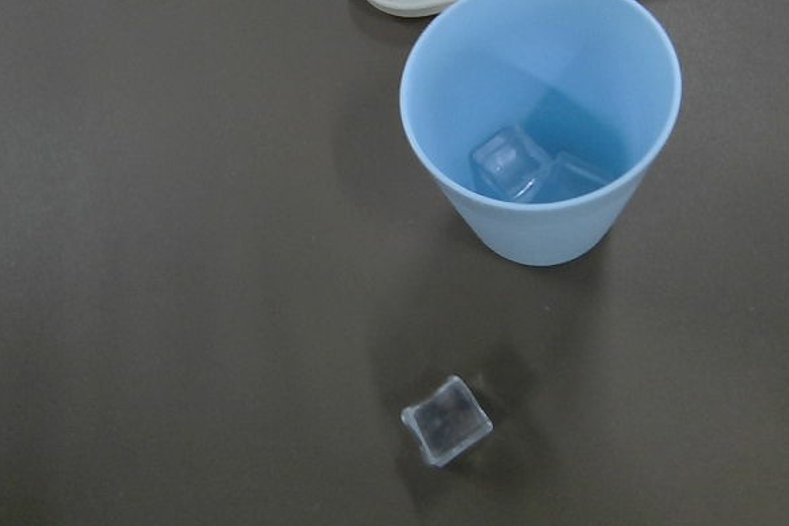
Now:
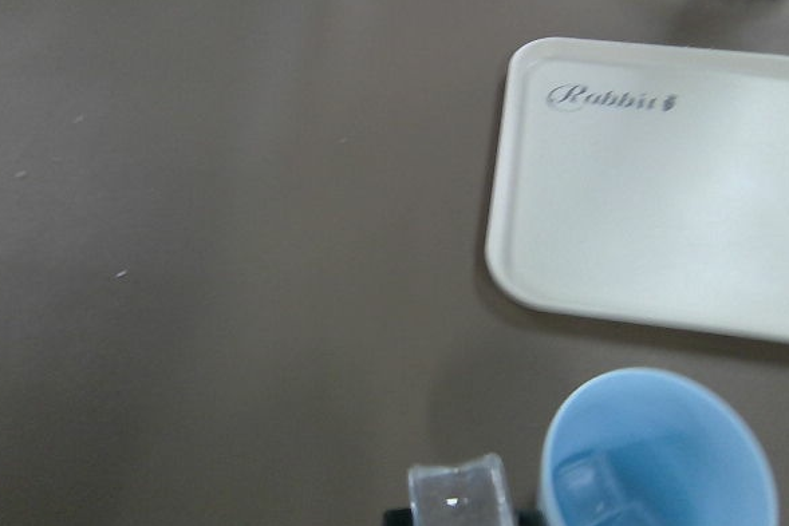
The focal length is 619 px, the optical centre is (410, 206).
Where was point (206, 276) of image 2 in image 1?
[69, 116]
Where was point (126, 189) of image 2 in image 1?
out of view
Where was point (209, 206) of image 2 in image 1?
[52, 48]
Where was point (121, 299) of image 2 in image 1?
out of view
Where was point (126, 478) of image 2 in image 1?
[44, 329]
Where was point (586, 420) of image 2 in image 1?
[470, 79]
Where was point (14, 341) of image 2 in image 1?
out of view
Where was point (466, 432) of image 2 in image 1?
[378, 165]
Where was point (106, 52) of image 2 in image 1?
out of view
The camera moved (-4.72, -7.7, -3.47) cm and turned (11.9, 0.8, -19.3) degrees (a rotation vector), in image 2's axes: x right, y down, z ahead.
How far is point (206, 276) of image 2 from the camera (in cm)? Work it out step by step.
Same point in image 1: (69, 116)
Lens distortion: small
Without the rotation = (69, 116) rotated by (-11.9, -0.8, 19.3) degrees = (94, 136)
Disparity in y = 136 - 276 = -140 px
Pixels from centre = 136 - 206 = -70 px
Depth = (focal length * move down - pixels from centre * move ahead) / disparity = (619 * (-7.7) - (-70) * (-3.47)) / (-140) = (-4766.3 - 242.9) / (-140) = -5009.2 / (-140) = 35.8 cm
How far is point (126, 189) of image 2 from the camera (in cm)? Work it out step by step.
Same point in image 1: out of view, so can't triangulate
Depth ≈ 39.7 cm
